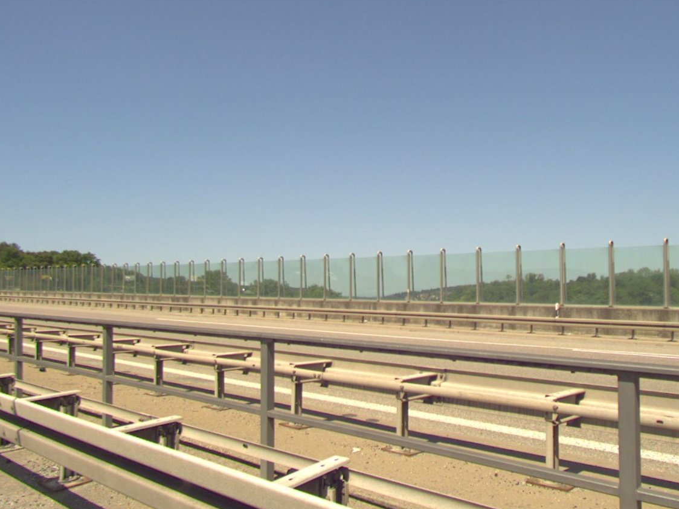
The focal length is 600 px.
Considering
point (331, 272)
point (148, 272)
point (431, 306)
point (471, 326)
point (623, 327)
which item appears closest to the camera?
point (623, 327)

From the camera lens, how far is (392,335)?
24938 millimetres

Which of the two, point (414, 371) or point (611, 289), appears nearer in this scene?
point (414, 371)

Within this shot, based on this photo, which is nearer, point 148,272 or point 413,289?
point 413,289

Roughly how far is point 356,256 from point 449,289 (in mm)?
6242

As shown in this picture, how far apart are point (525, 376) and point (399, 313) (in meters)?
18.4

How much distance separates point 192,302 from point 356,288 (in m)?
15.8

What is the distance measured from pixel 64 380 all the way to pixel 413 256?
2202 centimetres

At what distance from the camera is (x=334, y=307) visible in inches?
1297

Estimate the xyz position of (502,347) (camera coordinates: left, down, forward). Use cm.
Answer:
(-519, 287, 1875)

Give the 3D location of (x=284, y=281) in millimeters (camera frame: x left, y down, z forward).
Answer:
(3264, 1604, 36282)

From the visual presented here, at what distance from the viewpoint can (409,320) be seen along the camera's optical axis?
91.1 feet

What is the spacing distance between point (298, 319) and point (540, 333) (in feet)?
49.3

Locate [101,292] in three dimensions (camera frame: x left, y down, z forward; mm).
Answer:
(20367, 3218, 53301)

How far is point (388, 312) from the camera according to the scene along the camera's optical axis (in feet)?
99.2

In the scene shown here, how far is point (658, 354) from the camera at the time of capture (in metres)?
16.9

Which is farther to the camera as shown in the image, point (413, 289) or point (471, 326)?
point (413, 289)

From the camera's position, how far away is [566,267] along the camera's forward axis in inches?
934

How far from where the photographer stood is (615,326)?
828 inches

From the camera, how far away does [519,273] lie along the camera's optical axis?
25351mm

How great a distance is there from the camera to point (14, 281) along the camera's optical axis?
69189 mm

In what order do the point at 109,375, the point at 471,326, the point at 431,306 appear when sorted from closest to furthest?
the point at 109,375 → the point at 471,326 → the point at 431,306

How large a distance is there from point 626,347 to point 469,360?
8442mm
